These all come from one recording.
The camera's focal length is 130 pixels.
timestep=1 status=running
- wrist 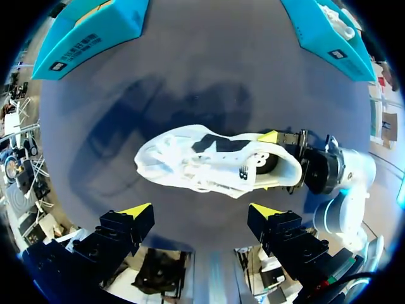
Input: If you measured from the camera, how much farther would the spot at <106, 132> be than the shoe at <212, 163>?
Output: About 0.077 meters.
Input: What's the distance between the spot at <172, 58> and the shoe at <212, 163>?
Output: About 0.224 meters.
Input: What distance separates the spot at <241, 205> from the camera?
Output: About 0.314 meters.
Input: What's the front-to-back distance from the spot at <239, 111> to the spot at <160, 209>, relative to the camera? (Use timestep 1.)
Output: About 0.067 meters.
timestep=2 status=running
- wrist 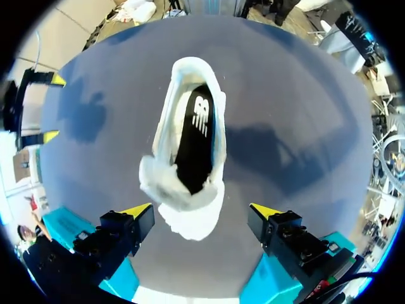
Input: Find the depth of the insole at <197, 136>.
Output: About 0.195 meters.
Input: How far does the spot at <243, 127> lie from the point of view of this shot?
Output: About 0.236 meters.
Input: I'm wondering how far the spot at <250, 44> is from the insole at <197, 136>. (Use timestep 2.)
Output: About 0.258 meters.
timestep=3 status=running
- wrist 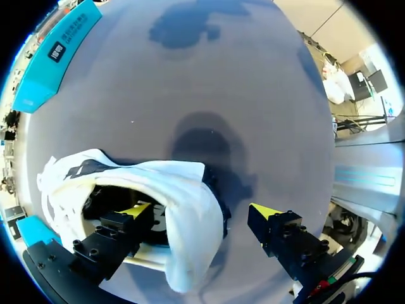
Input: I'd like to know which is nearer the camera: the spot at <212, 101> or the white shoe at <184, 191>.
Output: The white shoe at <184, 191>.
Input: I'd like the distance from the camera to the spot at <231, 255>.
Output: About 0.161 meters.
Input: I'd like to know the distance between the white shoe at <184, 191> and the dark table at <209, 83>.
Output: About 0.146 meters.
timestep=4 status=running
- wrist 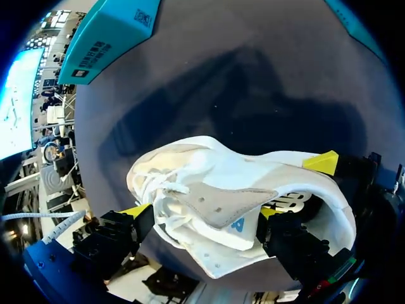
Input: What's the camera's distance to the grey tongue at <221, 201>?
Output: About 0.077 meters.
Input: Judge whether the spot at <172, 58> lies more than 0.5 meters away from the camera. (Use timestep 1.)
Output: No.
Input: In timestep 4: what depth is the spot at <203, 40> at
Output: About 0.149 meters.
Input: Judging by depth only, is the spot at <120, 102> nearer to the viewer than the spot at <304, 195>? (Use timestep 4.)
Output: No.
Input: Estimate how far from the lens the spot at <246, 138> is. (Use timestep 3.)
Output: About 0.163 meters.
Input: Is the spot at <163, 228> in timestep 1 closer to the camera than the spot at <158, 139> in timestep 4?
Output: No.
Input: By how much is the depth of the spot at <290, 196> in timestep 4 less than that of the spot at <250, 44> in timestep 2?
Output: 0.101 meters.
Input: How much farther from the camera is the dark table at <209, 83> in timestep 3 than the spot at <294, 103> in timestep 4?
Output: 0.038 meters.
